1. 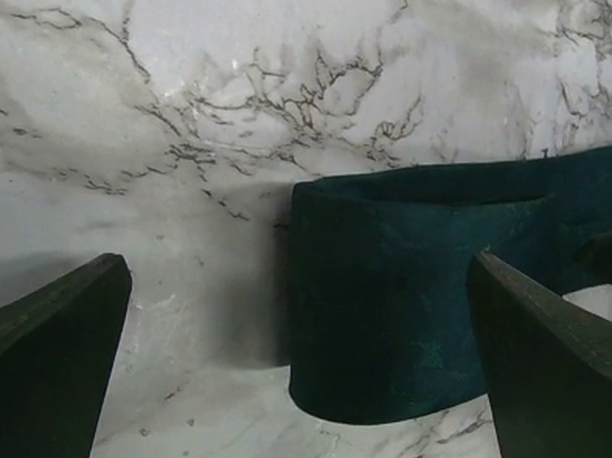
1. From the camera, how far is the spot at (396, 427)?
248 millimetres
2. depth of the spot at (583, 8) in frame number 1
301 millimetres
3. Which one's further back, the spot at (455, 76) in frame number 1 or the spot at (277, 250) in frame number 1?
the spot at (455, 76) in frame number 1
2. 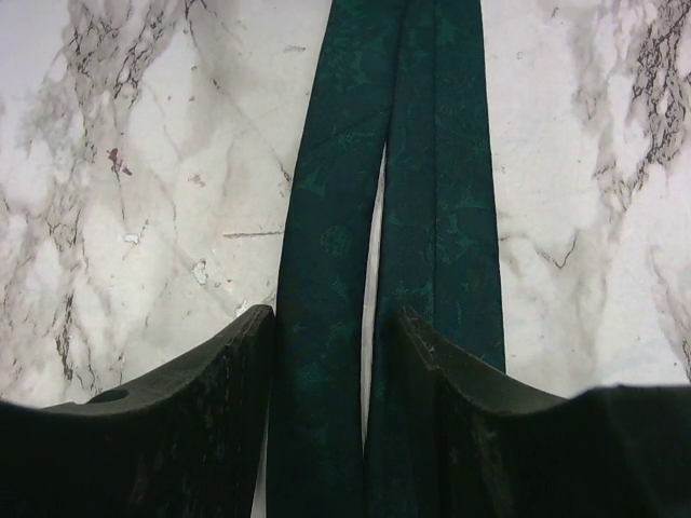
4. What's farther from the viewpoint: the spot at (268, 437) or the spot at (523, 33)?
the spot at (523, 33)
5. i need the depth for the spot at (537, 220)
163 millimetres
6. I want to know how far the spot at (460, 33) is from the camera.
179 millimetres
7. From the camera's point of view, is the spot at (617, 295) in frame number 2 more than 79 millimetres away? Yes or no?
yes
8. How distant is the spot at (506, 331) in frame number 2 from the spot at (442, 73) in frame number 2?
106 millimetres
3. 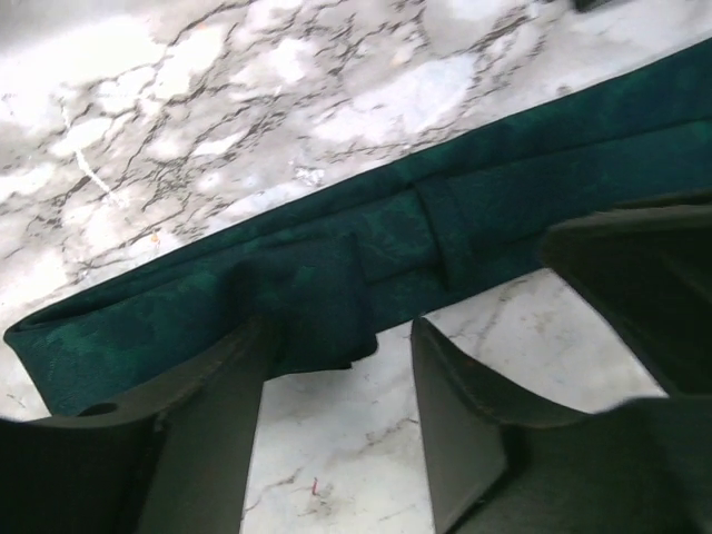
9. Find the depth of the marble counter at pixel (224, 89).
168 millimetres
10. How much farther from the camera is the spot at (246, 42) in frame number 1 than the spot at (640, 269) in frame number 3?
69 millimetres
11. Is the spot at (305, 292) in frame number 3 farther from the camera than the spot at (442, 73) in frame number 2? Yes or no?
no
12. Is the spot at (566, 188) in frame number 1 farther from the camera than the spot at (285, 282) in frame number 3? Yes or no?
yes
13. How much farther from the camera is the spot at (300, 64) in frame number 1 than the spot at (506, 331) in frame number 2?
41 millimetres
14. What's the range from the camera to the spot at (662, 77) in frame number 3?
195 millimetres
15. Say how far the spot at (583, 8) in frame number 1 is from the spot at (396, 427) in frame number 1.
227 millimetres
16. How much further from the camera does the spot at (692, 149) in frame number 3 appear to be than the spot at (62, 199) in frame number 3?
34 millimetres
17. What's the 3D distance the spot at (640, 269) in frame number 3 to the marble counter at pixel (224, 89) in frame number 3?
155 millimetres
